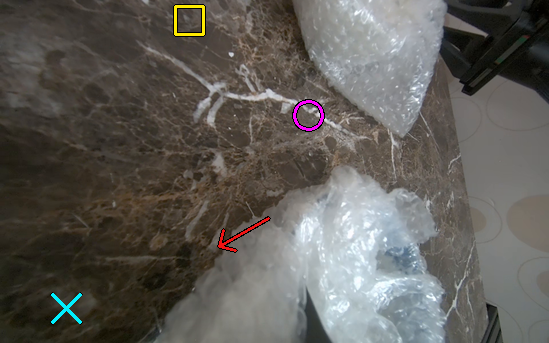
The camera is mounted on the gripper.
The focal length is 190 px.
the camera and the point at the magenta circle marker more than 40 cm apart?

No.

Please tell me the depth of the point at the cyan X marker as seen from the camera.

Roughly 8.3 cm.

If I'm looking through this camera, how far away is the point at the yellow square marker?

Roughly 12.7 cm.

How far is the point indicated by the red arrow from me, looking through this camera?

Roughly 12.1 cm.

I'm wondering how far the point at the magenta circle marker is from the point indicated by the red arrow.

Roughly 12.7 cm.

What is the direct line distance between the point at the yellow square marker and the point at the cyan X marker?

Roughly 16.0 cm.

